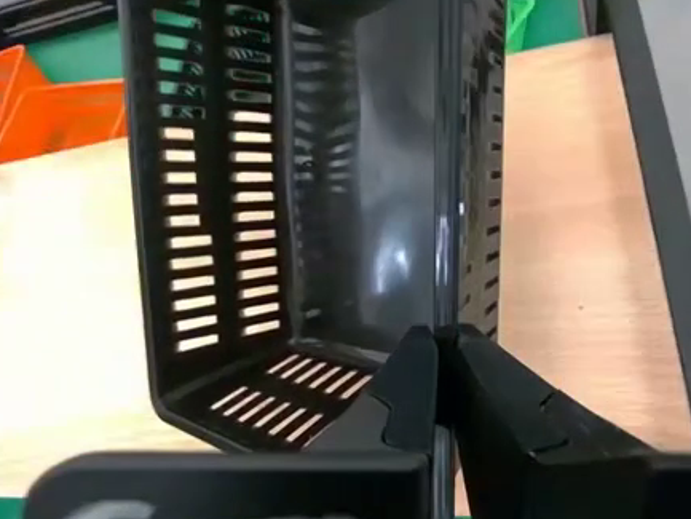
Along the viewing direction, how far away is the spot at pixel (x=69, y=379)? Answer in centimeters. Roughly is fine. 26
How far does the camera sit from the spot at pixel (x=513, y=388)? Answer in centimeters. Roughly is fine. 7
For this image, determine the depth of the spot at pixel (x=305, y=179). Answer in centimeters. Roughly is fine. 19
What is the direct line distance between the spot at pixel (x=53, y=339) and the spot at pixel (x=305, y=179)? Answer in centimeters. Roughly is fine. 18
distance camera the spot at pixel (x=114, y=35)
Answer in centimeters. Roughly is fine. 66
